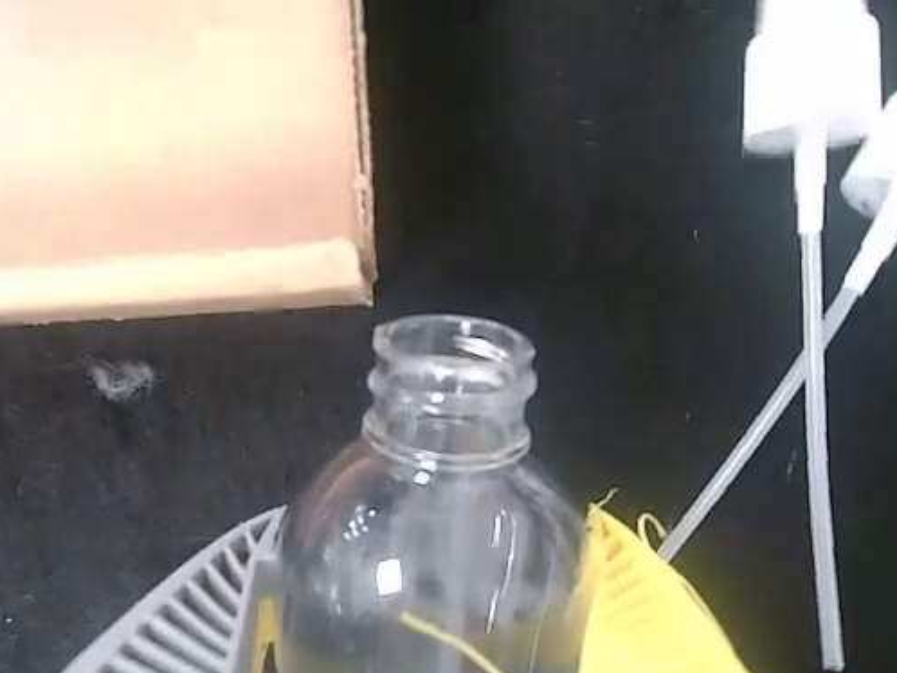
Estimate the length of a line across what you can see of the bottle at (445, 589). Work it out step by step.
Physical size ≈ 4.1 cm
Edges: (281, 589), (582, 589)
Size in pixels = 582 − 281 = 301 px
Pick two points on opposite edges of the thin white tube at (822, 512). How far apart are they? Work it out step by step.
Physical size ≈ 9.3 cm
Edges: (807, 235), (831, 669)
Size in pixels = √((831 − 807)² + (669 − 235)²) = 435 px
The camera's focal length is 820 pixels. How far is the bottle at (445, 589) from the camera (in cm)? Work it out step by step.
Distance = focal length × physical size ÷ size in pixels = 820 × 4.1 ÷ 301 = 11.2 cm
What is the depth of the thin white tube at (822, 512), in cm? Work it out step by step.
Distance = focal length × physical size ÷ size in pixels = 820 × 9.3 ÷ 435 = 17.5 cm
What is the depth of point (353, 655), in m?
0.11
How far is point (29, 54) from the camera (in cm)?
17.4
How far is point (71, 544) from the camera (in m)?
0.18
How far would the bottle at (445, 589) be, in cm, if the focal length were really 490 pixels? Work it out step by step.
Distance = focal length × physical size ÷ size in pixels = 490 × 4.1 ÷ 301 = 6.7 cm
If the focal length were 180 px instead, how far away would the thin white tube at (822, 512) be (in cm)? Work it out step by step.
Distance = focal length × physical size ÷ size in pixels = 180 × 9.3 ÷ 435 = 3.8 cm
